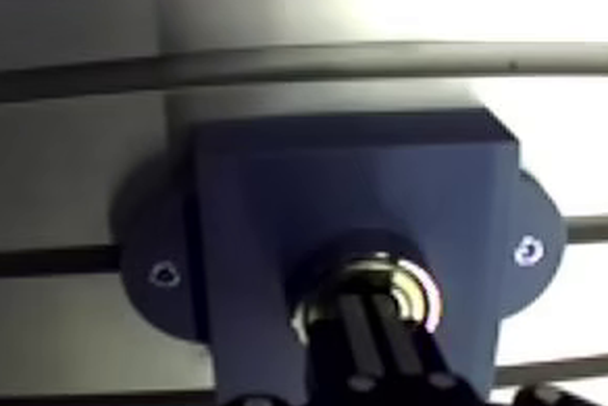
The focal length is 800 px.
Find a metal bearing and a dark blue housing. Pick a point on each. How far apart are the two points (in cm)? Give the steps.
Metal bearing: at (371, 282), depth ≈ 17.9 cm
Dark blue housing: at (261, 205), depth ≈ 17.9 cm
Gap across the image ≈ 3.0 cm
Depth gap = 17.9 - 17.9 = 0.0 cm
Straight-line distance = sqrt(gap across the image^2 + depth gap^2) = sqrt(3.0^2 + 0.0^2) = 3.0 cm
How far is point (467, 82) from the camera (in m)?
0.191
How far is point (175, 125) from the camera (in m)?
0.197
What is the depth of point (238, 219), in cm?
18.1
